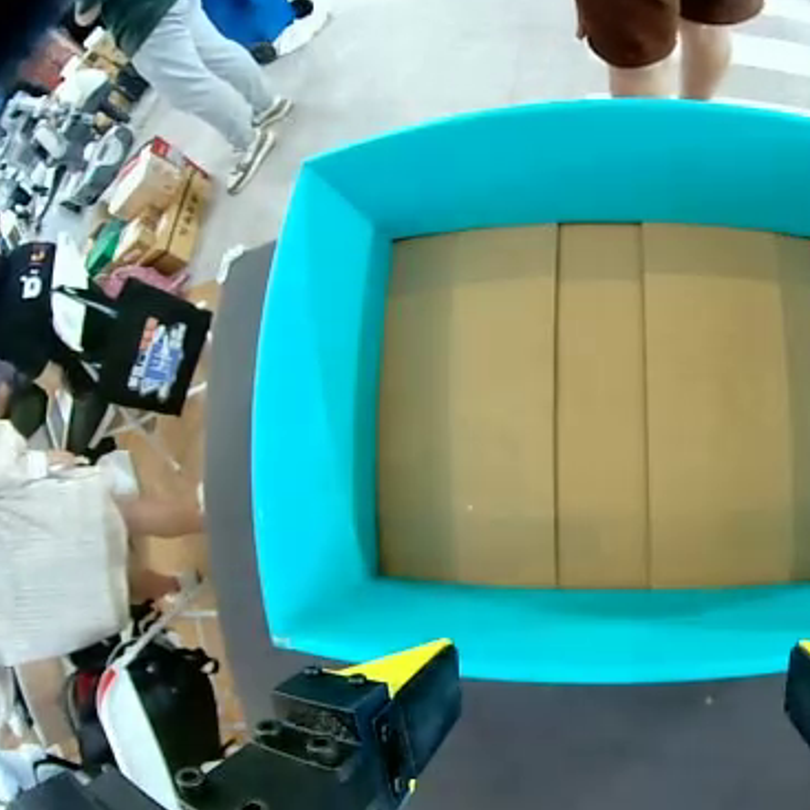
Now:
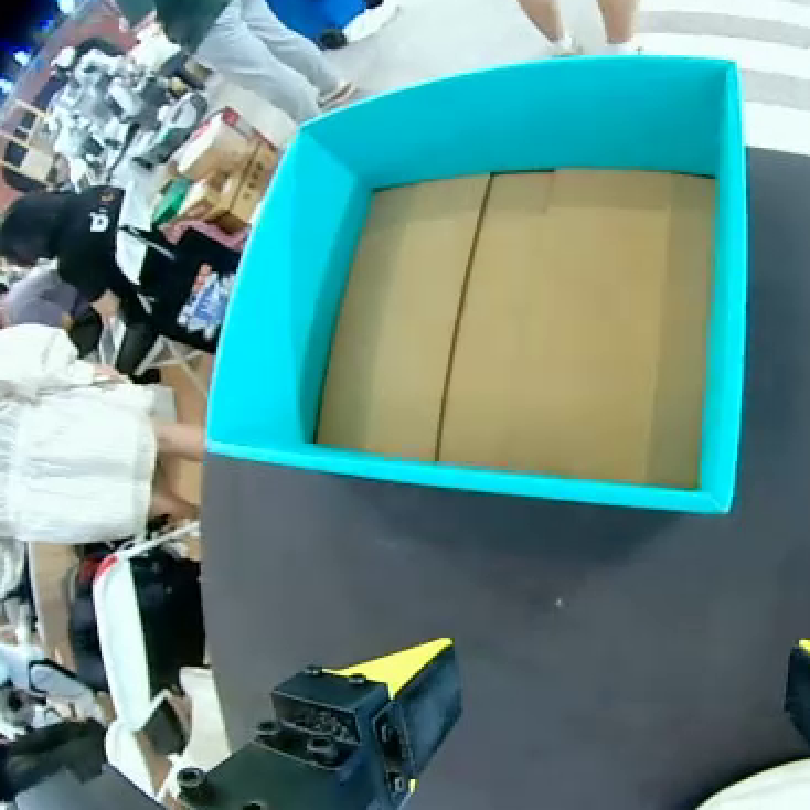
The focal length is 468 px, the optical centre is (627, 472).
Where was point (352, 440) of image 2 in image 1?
[436, 565]
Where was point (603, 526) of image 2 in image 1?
hidden
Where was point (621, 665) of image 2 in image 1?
[766, 735]
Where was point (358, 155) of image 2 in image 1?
[380, 200]
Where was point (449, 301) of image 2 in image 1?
[538, 387]
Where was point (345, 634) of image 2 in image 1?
[457, 762]
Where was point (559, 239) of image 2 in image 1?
[664, 310]
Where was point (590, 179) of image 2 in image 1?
[685, 234]
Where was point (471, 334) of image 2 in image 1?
[575, 429]
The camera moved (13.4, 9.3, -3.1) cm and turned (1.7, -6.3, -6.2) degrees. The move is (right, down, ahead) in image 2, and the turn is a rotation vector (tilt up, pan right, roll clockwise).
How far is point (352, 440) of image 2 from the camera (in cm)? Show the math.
Same point in image 1: (436, 565)
Lens distortion: too large to triangulate
Depth ≈ 37.5 cm
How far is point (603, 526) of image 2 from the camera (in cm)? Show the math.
Same point in image 1: hidden, so can't triangulate
Depth ≈ 35.5 cm
